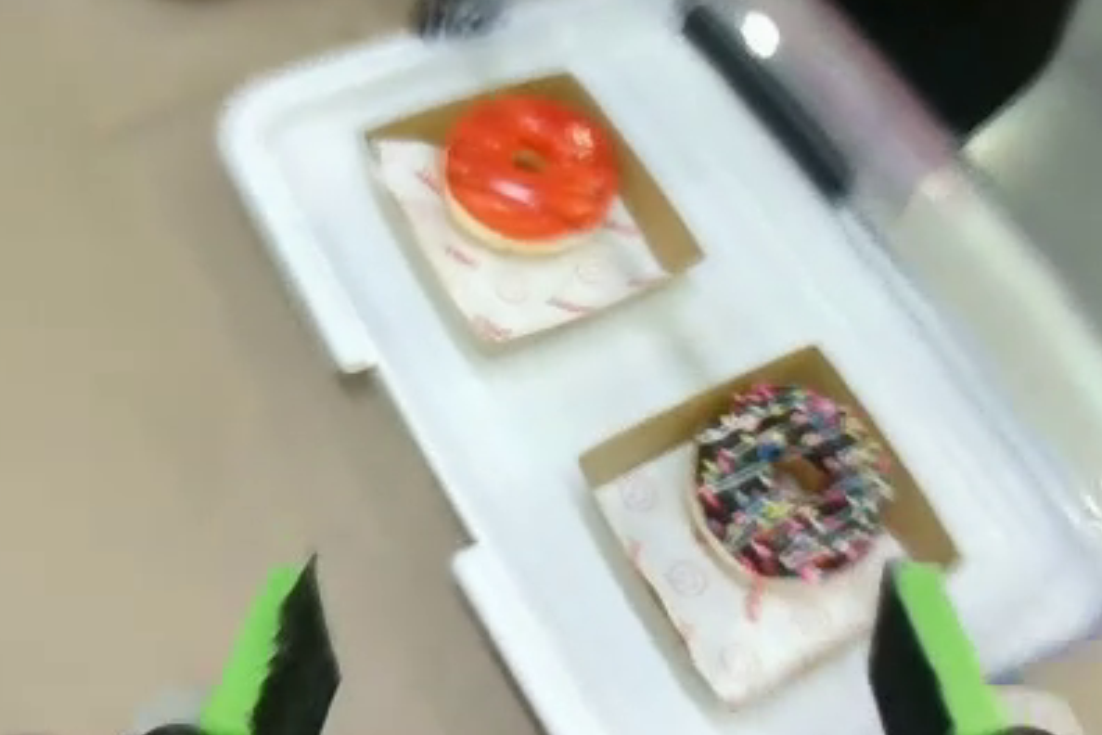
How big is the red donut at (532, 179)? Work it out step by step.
Real size ≈ 8.9 cm
Edges: (443, 174), (616, 174)
Size in pixels = 616 - 443 = 173 px
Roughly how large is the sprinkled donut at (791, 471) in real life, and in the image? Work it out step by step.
Real size ≈ 9.1 cm
Edges: (795, 388), (795, 580)
Size in pixels = 580 - 388 = 192 px
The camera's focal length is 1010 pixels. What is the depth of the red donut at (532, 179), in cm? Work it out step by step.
Depth = focal length × real size / size in pixels = 1010 × 8.9 / 173 = 52.0 cm
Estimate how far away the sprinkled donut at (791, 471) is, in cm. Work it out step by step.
Depth = focal length × real size / size in pixels = 1010 × 9.1 / 192 = 47.9 cm
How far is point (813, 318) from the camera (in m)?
0.54
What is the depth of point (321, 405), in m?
0.47
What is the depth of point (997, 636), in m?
0.45
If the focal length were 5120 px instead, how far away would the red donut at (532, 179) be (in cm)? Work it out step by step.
Depth = focal length × real size / size in pixels = 5120 × 8.9 / 173 = 263.4 cm
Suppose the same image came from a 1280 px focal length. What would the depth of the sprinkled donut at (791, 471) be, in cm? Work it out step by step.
Depth = focal length × real size / size in pixels = 1280 × 9.1 / 192 = 60.7 cm
